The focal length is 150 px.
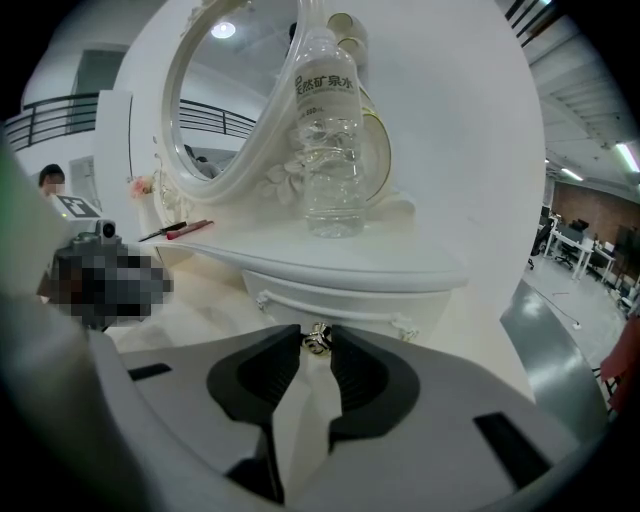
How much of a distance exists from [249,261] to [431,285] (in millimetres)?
134

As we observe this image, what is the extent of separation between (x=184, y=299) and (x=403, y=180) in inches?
16.27

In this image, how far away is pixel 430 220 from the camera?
198 millimetres

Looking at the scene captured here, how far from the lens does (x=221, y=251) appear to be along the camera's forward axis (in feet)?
0.463

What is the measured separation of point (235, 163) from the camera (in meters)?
0.217

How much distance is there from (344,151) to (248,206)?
217 millimetres

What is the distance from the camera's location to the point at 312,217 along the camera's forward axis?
6.24 inches

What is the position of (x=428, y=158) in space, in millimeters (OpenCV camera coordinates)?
(155, -134, 165)

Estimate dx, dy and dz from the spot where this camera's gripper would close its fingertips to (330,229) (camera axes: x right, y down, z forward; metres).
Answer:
(0.018, -0.076, 0.043)

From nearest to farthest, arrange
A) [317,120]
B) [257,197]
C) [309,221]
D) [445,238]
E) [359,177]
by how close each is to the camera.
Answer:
[317,120] < [359,177] < [309,221] < [445,238] < [257,197]

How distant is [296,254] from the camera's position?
0.116 meters

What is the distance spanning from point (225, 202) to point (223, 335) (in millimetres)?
251

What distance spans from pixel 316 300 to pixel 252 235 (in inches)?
4.76

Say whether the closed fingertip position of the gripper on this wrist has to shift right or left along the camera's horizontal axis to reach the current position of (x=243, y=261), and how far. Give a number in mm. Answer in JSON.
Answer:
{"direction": "left", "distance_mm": 59}

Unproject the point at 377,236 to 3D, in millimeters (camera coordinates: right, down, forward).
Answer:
(58, -16, 145)

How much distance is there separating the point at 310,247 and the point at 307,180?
0.071 metres

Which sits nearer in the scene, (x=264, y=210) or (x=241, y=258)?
(x=241, y=258)

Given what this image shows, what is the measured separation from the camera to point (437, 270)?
7.9cm

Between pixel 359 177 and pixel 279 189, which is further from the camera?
pixel 279 189

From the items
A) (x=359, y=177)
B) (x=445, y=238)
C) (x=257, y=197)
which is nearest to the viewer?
(x=359, y=177)

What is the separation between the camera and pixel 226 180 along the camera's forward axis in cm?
23.8

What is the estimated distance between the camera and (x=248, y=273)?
124 millimetres

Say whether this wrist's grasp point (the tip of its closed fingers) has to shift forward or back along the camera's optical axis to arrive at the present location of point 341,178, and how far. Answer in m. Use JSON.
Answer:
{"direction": "forward", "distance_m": 0.021}

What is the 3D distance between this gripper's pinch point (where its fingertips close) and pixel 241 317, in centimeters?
12.7

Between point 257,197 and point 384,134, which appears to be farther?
point 257,197

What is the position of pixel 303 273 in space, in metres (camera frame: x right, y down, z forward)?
(-0.011, 0.014, 0.100)

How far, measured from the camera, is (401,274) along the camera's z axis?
8.2 cm
